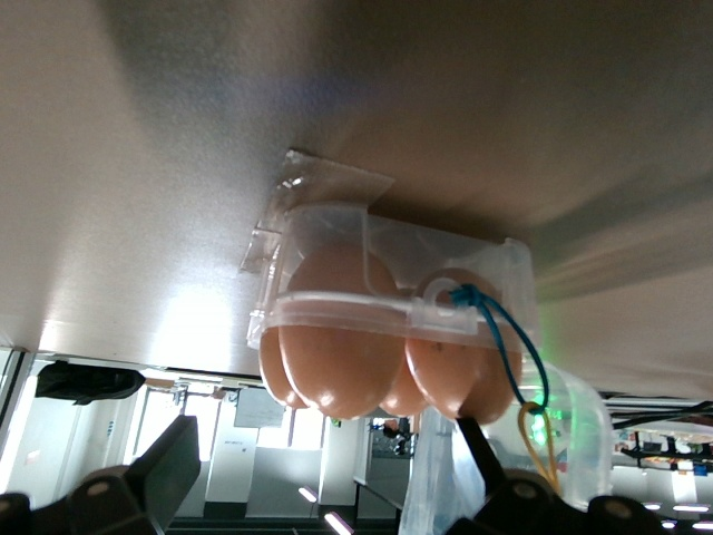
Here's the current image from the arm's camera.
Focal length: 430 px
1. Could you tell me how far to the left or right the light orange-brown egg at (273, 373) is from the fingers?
22 millimetres left
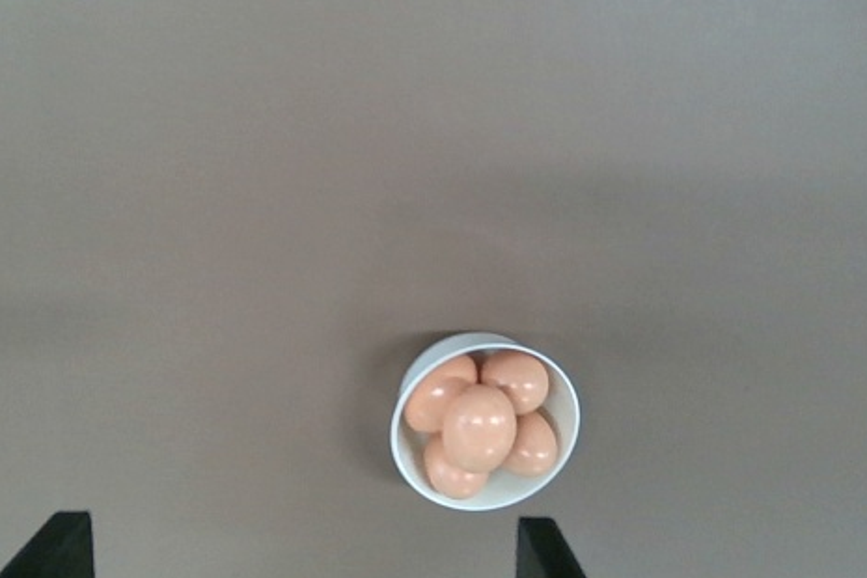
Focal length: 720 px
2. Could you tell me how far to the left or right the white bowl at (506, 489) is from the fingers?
110 millimetres right
